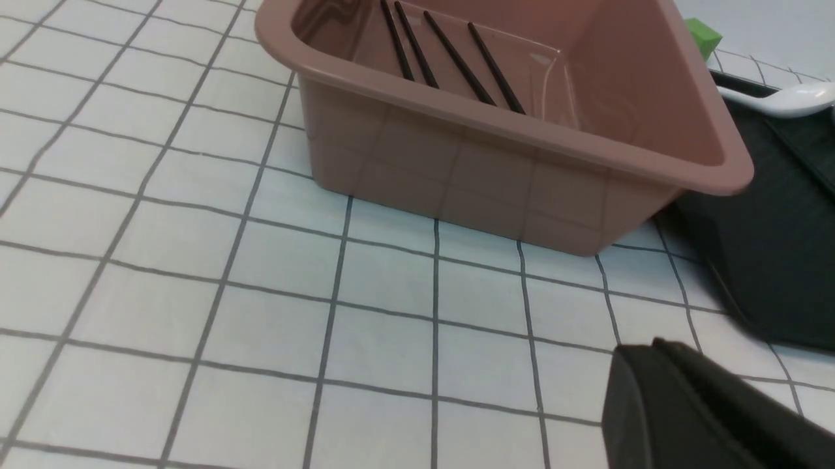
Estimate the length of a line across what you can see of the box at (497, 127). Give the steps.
Real size ≈ 20.3 cm
Opposite edges: (305, 127), (736, 127)
Apparent size = 736 - 305 = 431 px
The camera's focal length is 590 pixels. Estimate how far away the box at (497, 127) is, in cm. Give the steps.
Distance from the camera = focal length × real size / apparent size = 590 × 20.3 / 431 = 27.8 cm
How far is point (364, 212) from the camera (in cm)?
30.1
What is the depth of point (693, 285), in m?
0.332
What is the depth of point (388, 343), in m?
0.253
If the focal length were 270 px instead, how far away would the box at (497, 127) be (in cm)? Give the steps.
Distance from the camera = focal length × real size / apparent size = 270 × 20.3 / 431 = 12.7 cm
